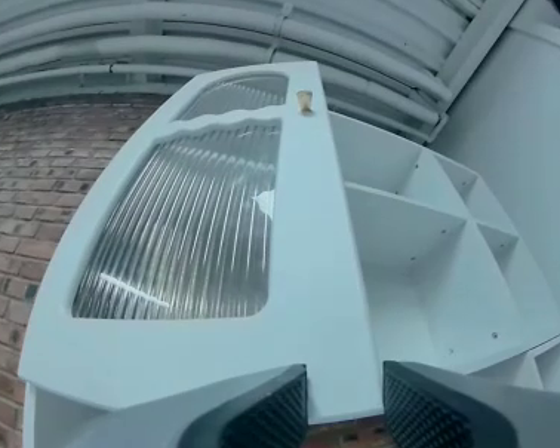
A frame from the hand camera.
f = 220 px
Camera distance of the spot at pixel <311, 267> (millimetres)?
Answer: Approx. 125 millimetres.
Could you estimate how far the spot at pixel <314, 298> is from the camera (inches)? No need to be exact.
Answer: Approx. 5 inches.
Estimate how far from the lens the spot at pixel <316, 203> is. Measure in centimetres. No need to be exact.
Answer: Approx. 15 centimetres.
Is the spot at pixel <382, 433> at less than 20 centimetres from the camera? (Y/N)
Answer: N.
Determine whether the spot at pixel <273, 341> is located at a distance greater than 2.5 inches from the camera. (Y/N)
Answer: Y.
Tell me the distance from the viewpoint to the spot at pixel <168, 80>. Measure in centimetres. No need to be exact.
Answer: Approx. 116 centimetres.
